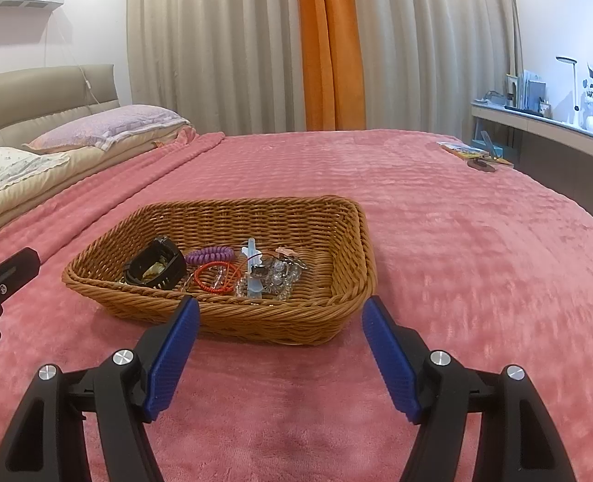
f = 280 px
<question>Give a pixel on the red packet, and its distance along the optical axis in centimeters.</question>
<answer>not in this picture</answer>
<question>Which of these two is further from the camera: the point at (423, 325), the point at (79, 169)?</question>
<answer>point at (79, 169)</answer>
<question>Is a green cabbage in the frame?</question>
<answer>no</answer>
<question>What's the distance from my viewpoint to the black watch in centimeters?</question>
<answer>27.9</answer>
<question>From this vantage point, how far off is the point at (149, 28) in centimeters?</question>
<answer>153.5</answer>
